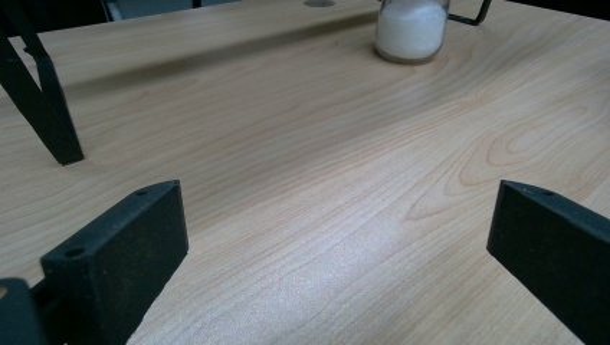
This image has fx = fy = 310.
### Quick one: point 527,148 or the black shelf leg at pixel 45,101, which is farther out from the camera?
point 527,148

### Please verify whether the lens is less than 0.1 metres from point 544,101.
no

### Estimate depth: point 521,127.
16.5 centimetres

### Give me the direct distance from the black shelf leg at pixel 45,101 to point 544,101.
25.5 centimetres

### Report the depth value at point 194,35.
27.3 centimetres

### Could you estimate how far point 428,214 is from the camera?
11.7 centimetres

